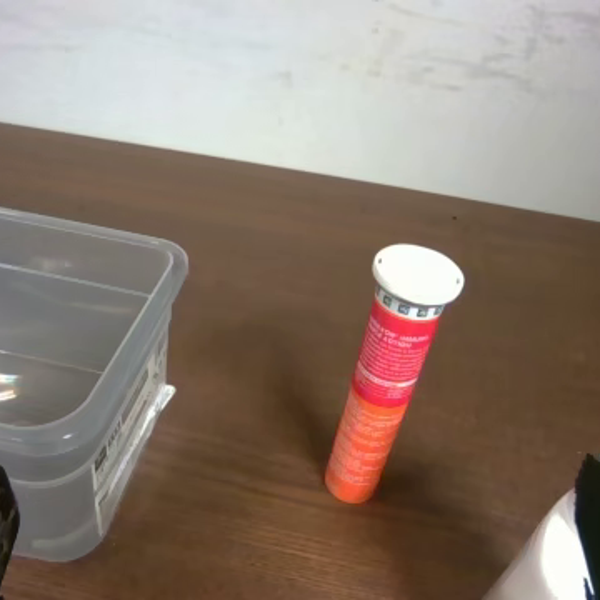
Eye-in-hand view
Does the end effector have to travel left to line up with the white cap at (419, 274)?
No
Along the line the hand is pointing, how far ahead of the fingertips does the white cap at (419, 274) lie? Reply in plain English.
12.2 cm in the pointing direction.
